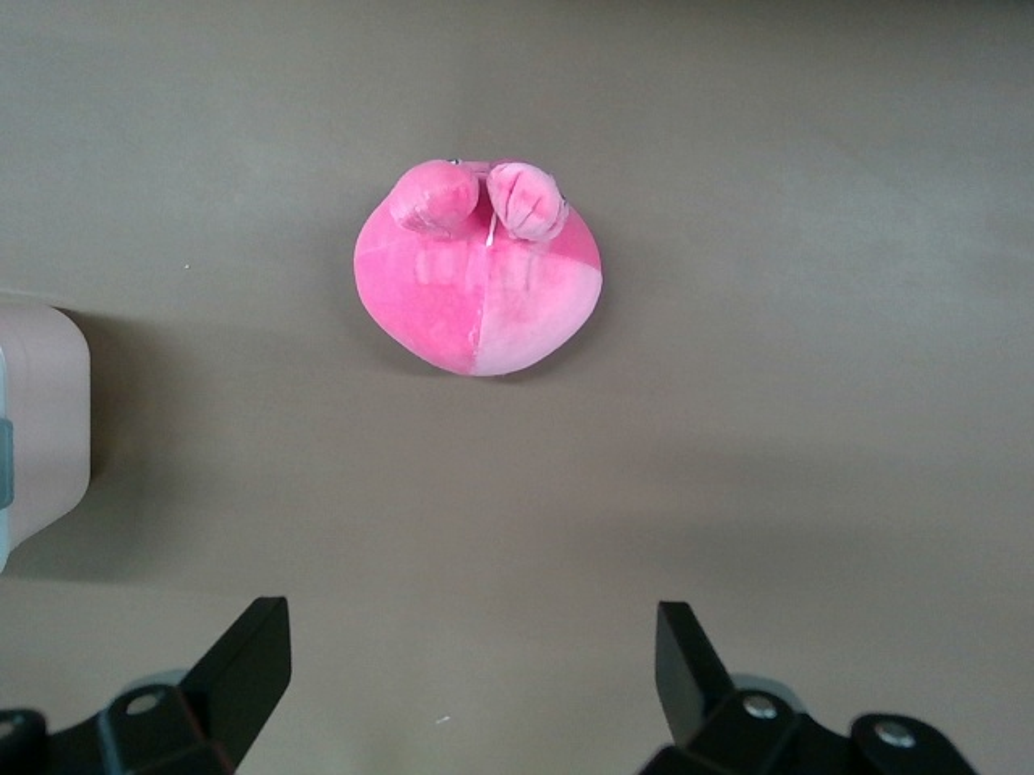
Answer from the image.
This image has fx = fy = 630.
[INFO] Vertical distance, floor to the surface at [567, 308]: 96 mm
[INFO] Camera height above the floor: 563 mm
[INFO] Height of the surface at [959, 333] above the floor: 0 mm
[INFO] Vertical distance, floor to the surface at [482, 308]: 137 mm
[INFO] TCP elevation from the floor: 410 mm
